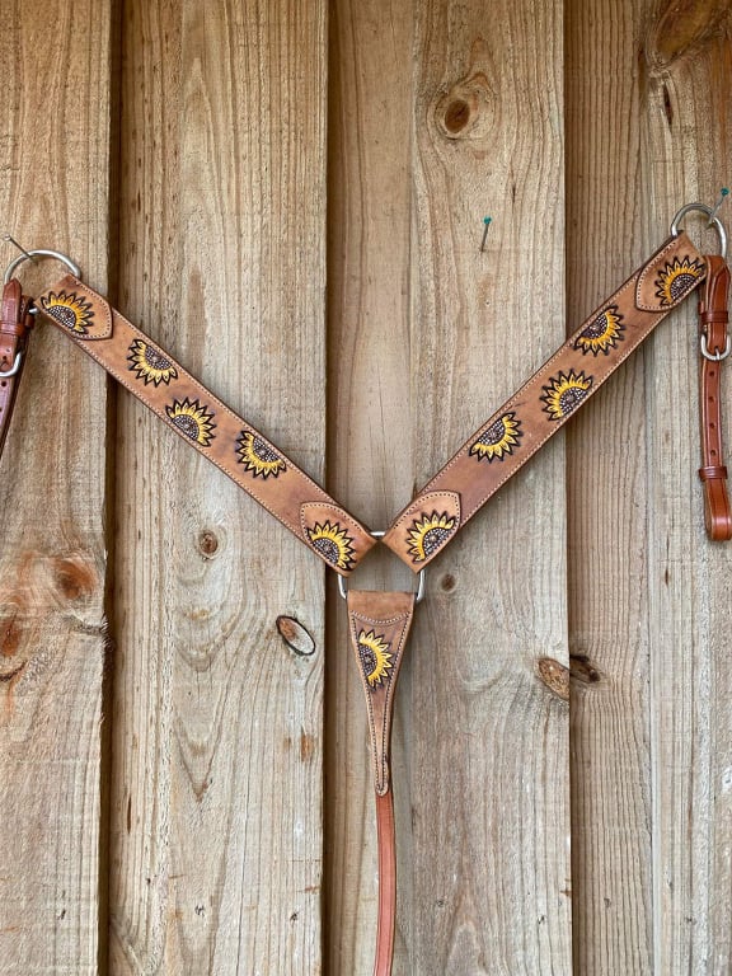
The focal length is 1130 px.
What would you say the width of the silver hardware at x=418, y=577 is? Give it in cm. 7.1 centimeters
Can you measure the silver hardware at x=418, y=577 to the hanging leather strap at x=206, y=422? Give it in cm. 22.1 centimeters
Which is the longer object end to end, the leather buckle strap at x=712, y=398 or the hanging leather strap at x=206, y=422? the hanging leather strap
